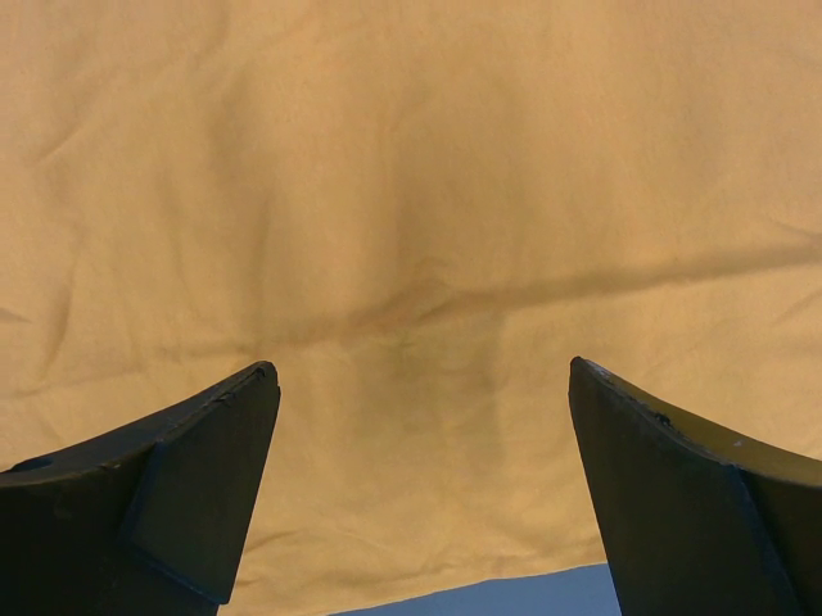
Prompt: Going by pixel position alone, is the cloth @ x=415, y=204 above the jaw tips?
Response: Yes.

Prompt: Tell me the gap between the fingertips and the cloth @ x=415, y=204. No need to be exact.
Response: The separation between the fingertips and the cloth @ x=415, y=204 measures 73 millimetres.

